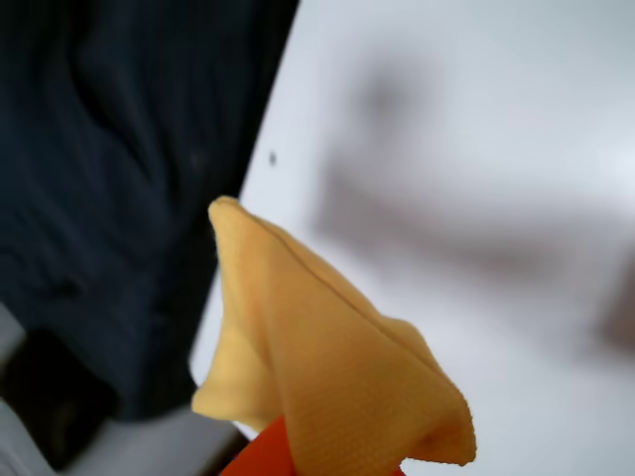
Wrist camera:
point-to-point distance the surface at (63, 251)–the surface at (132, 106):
26.2 cm
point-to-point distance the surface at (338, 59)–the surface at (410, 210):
12.3 cm
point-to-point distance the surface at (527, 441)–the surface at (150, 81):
46.6 cm
